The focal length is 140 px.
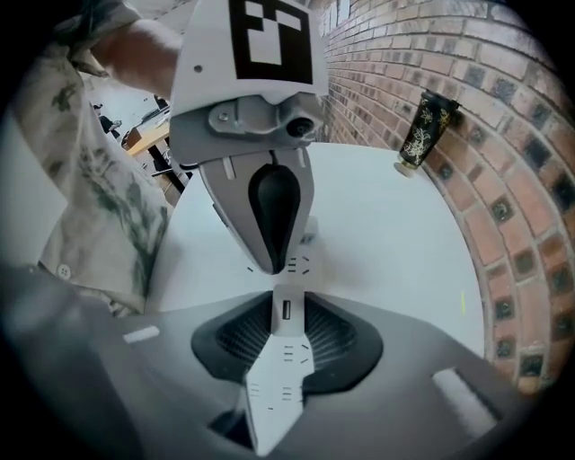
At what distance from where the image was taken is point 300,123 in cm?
8.8

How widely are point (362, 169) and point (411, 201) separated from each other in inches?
4.65

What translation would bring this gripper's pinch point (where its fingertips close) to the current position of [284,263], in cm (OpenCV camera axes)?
(0.2, -1.7, 2.0)

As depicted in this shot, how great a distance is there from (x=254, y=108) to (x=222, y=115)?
2.2cm

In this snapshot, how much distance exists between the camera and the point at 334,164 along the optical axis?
0.855ft

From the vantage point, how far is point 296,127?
0.091 metres

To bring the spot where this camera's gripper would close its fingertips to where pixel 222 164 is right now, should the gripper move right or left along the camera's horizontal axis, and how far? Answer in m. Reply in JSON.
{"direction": "left", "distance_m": 0.042}

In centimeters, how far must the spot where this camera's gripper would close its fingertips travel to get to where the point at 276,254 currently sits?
3.1

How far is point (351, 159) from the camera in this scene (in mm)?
272

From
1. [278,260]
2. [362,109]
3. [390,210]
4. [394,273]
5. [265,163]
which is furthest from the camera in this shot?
[362,109]

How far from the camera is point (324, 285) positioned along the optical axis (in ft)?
0.489

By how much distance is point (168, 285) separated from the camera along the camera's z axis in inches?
5.84

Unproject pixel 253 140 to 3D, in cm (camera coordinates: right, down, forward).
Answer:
(-2.8, -6.6, 9.3)

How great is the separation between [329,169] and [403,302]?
0.255 m

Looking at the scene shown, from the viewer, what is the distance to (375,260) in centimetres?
16.1

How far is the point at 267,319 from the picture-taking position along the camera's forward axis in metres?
0.071

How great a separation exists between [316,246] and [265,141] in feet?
0.370

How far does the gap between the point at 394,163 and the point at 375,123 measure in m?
0.332

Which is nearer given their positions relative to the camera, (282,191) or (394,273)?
(282,191)

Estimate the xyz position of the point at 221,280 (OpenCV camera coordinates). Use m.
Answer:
(-0.086, 0.069, 0.154)

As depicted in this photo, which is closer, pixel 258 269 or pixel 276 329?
pixel 276 329

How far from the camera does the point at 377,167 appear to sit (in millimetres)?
259

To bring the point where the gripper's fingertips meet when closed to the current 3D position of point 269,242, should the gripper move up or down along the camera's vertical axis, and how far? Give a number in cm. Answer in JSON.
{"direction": "up", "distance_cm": 3.9}

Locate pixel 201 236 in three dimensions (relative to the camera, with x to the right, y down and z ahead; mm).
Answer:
(-135, 17, 187)

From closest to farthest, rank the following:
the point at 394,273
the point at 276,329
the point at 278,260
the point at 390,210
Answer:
1. the point at 276,329
2. the point at 278,260
3. the point at 394,273
4. the point at 390,210

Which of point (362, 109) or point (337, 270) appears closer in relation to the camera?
point (337, 270)

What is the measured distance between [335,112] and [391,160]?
0.922 metres
